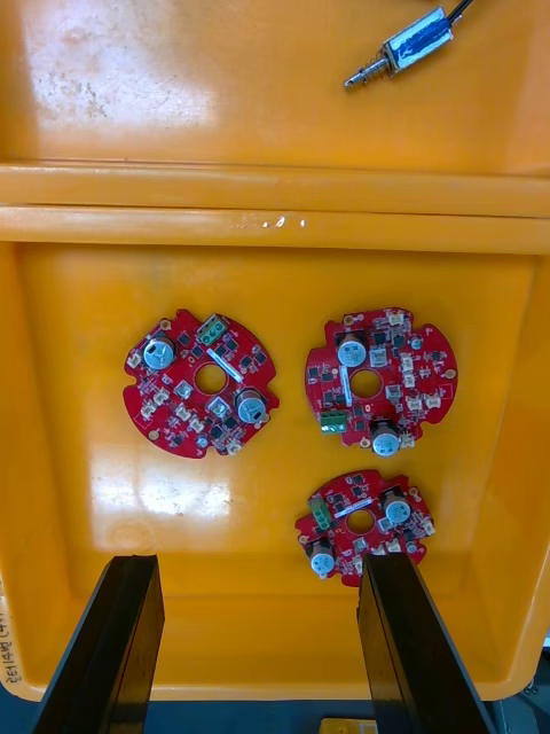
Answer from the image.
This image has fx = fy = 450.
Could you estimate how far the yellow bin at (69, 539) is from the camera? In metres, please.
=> 0.326 metres.
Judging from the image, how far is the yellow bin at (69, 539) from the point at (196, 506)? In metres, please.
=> 0.100 metres.
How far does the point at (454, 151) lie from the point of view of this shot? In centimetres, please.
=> 24.0 centimetres.
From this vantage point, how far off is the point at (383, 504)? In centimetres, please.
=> 30.3 centimetres.
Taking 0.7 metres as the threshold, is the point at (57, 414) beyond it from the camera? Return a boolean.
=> False
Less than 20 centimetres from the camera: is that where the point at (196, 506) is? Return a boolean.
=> False
